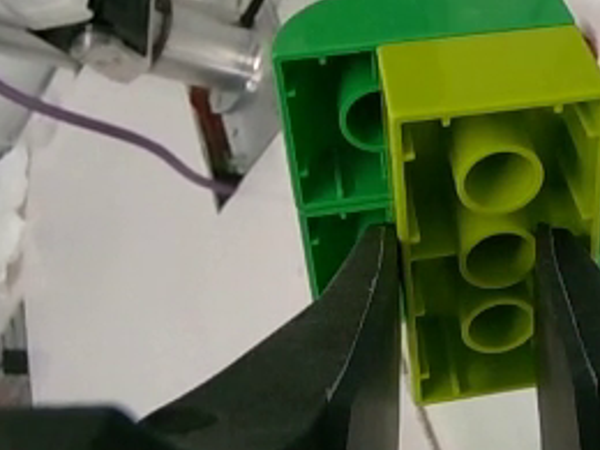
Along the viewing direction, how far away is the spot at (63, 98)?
The camera sees the spot at (63, 98) at a depth of 1084 mm.
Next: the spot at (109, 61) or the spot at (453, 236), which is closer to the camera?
In the comparison between the spot at (109, 61) and the spot at (453, 236), the closer to the camera is the spot at (453, 236).
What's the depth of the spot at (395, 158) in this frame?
The z-distance from the camera to the spot at (395, 158) is 127 mm.
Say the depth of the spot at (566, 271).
The camera is separated from the spot at (566, 271) by 118 mm.
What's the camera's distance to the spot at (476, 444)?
The distance between the camera and the spot at (476, 444) comes out to 484 mm.
